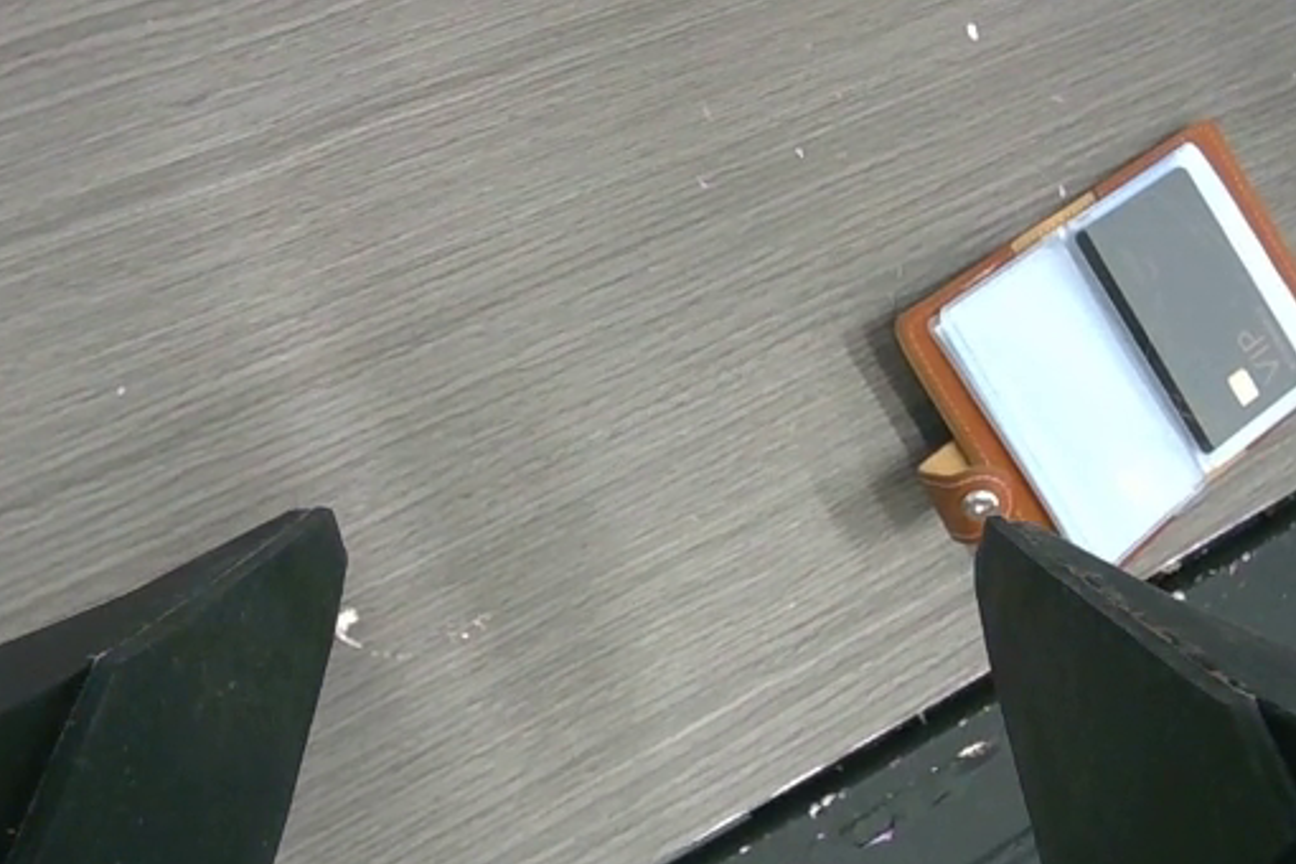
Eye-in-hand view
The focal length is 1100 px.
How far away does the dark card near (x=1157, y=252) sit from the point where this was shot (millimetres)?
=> 363 mm
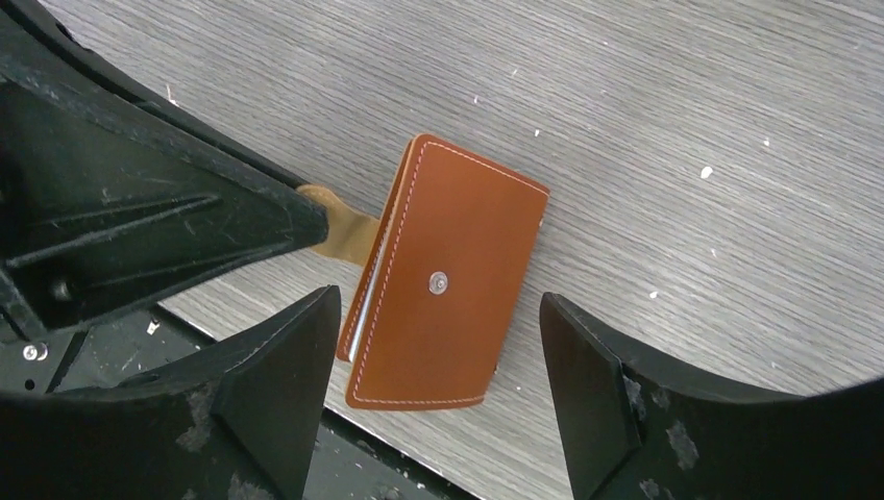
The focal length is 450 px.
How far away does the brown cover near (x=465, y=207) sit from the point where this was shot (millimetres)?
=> 179 mm
